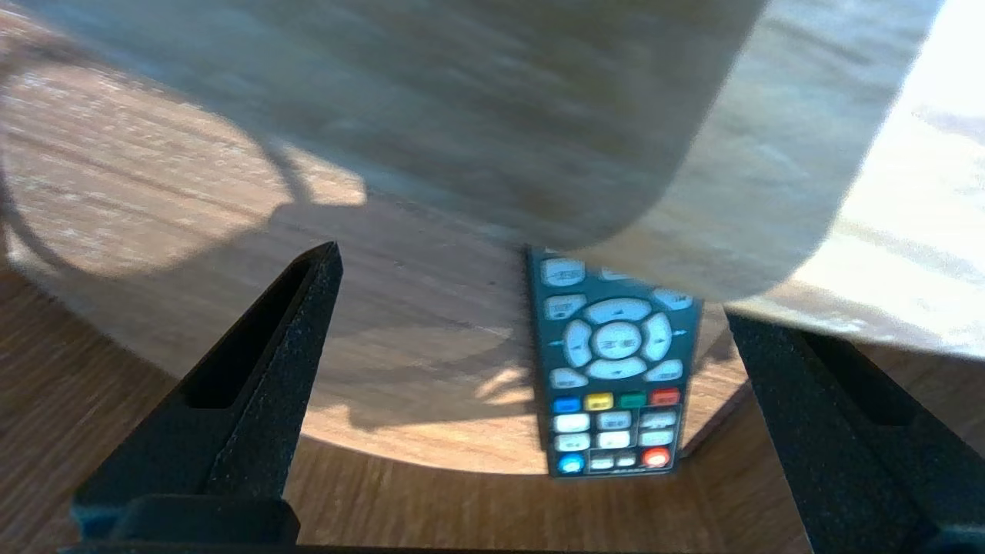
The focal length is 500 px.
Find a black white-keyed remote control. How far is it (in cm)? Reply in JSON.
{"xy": [613, 324], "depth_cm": 14.2}
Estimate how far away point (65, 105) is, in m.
0.13
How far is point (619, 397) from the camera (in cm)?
16.0
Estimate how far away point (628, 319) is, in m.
0.14
